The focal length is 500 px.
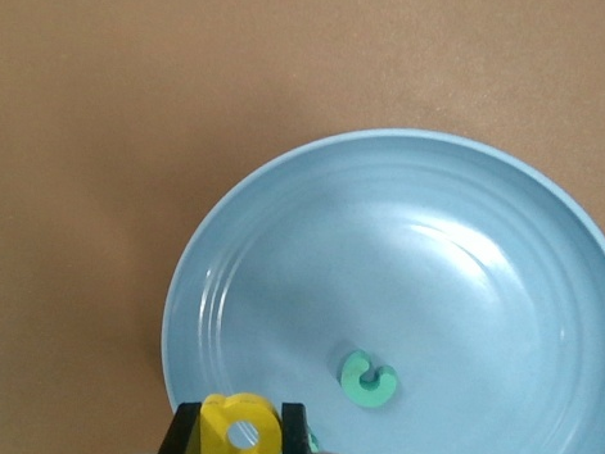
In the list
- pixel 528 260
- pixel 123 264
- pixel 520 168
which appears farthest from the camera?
pixel 123 264

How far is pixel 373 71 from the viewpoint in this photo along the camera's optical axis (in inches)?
8.65

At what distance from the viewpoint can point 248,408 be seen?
13.7cm

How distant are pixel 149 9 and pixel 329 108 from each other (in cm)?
9.4

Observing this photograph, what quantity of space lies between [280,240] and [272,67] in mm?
78

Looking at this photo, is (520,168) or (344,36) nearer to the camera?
(520,168)

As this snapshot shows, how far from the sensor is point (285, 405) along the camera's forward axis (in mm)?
155

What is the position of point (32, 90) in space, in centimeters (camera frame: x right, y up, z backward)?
(-13.3, 6.7, -23.8)

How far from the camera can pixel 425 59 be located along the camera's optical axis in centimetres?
21.7

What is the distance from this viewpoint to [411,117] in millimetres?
221

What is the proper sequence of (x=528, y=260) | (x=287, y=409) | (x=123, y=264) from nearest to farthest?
(x=287, y=409) → (x=528, y=260) → (x=123, y=264)

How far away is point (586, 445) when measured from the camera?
21.2 cm

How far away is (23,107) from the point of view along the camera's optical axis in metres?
0.240

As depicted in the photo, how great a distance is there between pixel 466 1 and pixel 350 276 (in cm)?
12.5

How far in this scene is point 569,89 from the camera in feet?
0.697

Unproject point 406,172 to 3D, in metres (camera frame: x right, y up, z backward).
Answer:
(0.044, 0.023, -0.214)

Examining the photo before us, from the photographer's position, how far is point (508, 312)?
8.78 inches

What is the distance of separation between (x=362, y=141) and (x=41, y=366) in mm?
207

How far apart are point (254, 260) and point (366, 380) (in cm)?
7.6

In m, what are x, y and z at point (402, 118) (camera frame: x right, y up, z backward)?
(0.043, 0.047, -0.221)

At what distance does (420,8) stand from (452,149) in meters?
0.063

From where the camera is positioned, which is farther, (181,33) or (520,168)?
(181,33)
